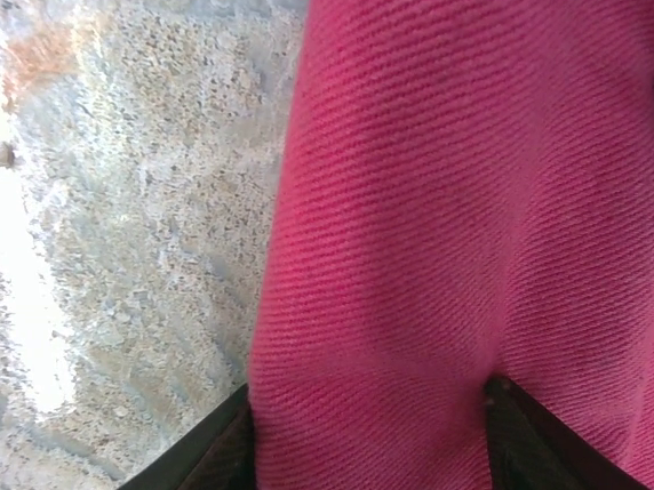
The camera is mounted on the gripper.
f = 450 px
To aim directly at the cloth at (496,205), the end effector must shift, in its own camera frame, up.
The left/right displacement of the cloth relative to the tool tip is 2.0 cm right.
